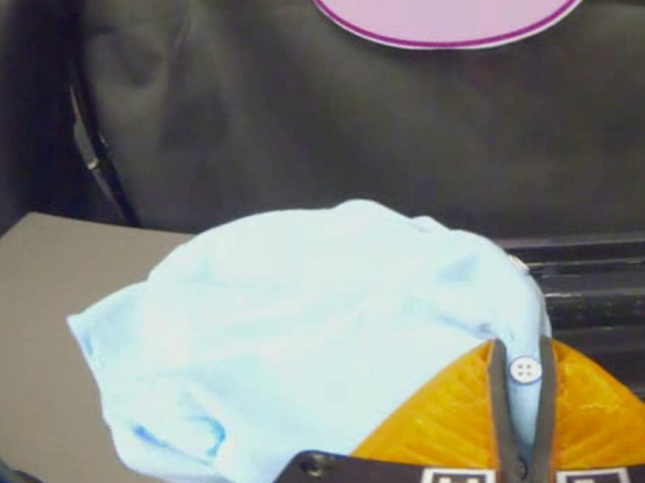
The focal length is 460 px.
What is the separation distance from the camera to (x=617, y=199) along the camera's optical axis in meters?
0.394

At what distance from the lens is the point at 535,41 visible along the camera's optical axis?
312mm

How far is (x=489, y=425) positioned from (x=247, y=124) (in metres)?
0.491

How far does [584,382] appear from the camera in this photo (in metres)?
0.100

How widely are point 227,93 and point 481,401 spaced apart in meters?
0.483

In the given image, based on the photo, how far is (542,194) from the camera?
42.6cm

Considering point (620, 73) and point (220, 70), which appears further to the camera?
point (220, 70)

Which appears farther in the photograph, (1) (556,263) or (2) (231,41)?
(2) (231,41)

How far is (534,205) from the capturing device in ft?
1.447

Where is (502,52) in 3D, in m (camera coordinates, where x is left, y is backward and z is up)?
(-0.143, -0.333, 0.185)

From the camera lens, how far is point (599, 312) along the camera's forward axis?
0.252 metres

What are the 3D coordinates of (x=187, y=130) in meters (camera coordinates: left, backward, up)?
(0.179, -0.545, 0.142)

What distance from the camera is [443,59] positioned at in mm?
364

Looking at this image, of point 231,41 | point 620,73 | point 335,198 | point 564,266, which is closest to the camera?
point 564,266

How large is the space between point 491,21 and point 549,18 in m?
0.050

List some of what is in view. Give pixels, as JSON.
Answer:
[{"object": "light blue shirt", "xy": [289, 336]}]

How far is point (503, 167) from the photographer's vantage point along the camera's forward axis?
1.387 ft

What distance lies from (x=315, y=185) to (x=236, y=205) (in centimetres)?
14.4
